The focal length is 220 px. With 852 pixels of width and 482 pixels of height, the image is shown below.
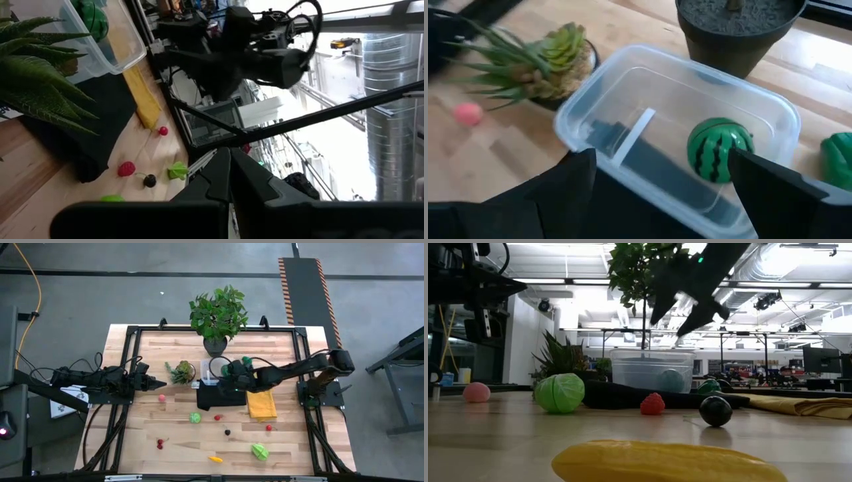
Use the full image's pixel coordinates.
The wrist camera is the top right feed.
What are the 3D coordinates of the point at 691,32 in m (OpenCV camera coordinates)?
(0.046, -0.086, 0.211)

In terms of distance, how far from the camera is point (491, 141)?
0.300 m

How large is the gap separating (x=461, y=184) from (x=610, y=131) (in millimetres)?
208

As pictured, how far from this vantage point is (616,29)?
14.19 inches

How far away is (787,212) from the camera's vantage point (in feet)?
0.222

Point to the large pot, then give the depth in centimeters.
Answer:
(736, 26), 21.2 centimeters

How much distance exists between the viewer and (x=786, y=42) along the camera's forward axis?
0.293 metres

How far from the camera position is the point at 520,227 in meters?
0.051

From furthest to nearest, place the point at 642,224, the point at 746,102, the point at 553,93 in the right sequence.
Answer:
the point at 553,93
the point at 642,224
the point at 746,102

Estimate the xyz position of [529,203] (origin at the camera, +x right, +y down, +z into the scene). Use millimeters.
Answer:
(-30, 22, 56)

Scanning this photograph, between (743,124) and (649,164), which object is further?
(649,164)

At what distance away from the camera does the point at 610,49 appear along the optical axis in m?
0.343

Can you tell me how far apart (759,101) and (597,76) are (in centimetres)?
14.5

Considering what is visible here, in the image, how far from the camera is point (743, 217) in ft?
0.484

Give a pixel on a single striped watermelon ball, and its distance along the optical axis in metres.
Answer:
(719, 149), 0.179 metres

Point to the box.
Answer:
(620, 100)

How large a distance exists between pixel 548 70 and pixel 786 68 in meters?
0.292

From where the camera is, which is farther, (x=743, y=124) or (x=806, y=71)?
(x=806, y=71)

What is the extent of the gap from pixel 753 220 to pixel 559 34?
0.265 m

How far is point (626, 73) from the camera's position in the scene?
0.768ft
